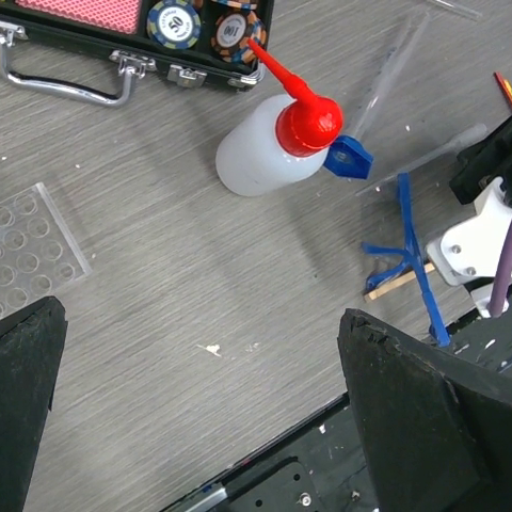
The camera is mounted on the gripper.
sideways alignment to the red-capped squeeze bottle at <271, 152> (centimeters) ... 4.3 to the right
lens-to-red-capped squeeze bottle at <271, 152> distance (centimeters) ... 29.4
